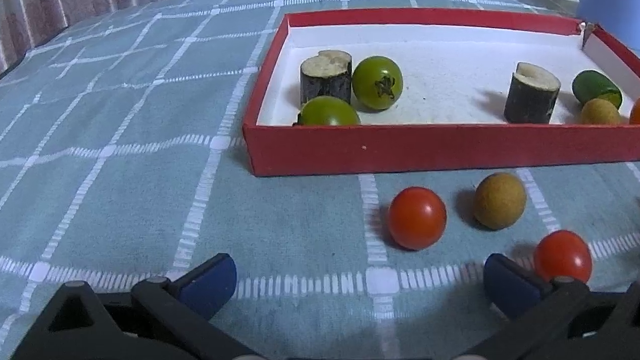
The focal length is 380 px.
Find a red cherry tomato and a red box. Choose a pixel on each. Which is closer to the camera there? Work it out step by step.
Red cherry tomato: at (416, 214), depth ~ 15.3 cm
Red box: at (481, 141), depth ~ 19.0 cm
Depths: 15.3 < 19.0
Closer to the camera: red cherry tomato
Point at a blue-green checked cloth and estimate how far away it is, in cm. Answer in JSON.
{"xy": [108, 173], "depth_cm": 20.5}
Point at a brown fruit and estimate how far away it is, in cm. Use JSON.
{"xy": [501, 198], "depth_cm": 16.2}
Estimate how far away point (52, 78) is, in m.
0.340
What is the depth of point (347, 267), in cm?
15.7
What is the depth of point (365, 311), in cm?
14.1
